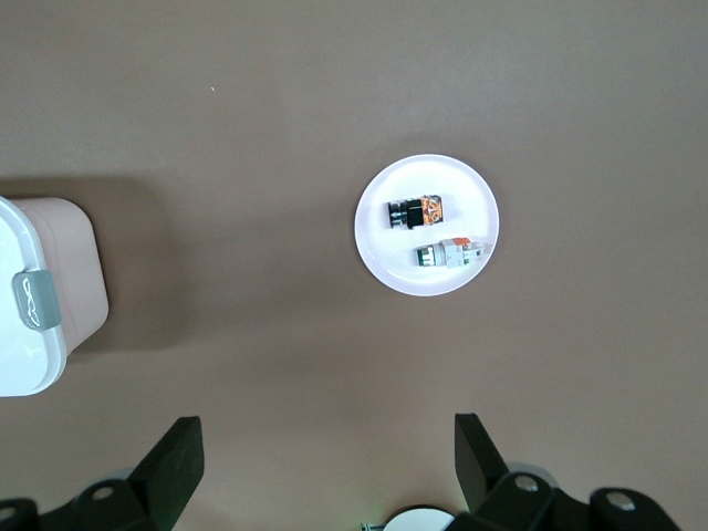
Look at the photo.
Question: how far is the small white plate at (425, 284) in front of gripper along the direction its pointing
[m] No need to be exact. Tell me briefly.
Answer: 0.42 m ahead.

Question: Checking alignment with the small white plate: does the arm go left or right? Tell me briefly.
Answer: Right, I think.

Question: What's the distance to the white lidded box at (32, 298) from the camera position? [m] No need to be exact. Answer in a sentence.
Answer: The depth is 0.45 m.

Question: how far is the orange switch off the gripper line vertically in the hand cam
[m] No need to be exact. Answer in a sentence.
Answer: Offset is 0.09 m up.

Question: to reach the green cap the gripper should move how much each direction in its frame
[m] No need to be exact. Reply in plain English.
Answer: 0.13 m to the right, 0.03 m up and 0.38 m forward to reach the green cap.

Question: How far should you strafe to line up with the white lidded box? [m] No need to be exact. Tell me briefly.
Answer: Estimate: 0.33 m to the left.

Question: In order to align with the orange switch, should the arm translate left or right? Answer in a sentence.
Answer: That's right.

